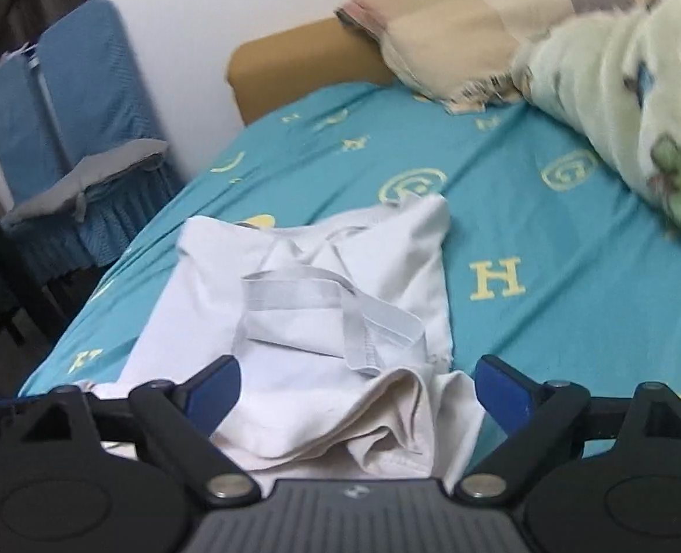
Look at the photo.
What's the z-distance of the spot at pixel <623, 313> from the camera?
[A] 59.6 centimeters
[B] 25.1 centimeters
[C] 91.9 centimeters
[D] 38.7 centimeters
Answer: B
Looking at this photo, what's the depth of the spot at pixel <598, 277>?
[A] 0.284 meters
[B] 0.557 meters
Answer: A
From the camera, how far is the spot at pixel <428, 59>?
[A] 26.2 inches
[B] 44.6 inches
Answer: A
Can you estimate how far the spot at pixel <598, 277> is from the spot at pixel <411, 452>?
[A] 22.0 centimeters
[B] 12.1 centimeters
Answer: A
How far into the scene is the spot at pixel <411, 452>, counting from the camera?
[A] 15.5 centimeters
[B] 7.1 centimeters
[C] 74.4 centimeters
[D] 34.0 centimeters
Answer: A
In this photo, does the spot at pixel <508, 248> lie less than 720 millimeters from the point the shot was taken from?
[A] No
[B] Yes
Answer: B
